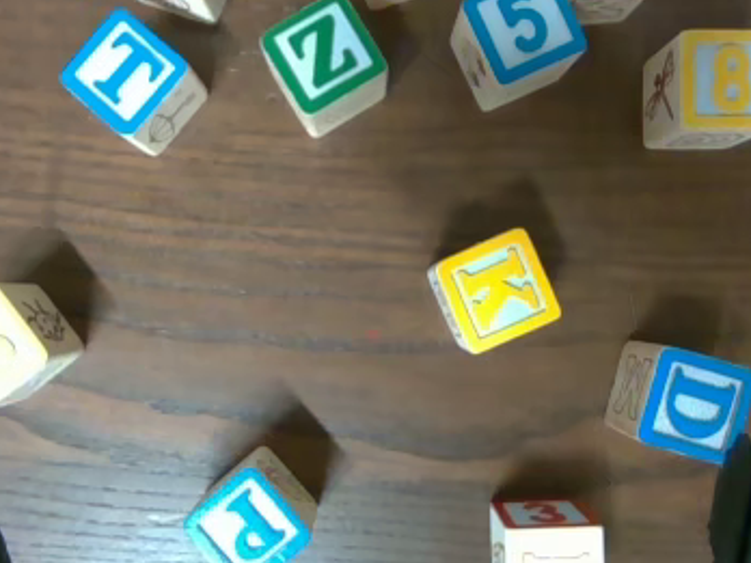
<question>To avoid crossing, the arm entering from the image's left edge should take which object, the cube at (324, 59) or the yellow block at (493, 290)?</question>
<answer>the cube</answer>
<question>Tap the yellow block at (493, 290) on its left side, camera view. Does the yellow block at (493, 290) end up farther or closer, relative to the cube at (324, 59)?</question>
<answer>farther</answer>
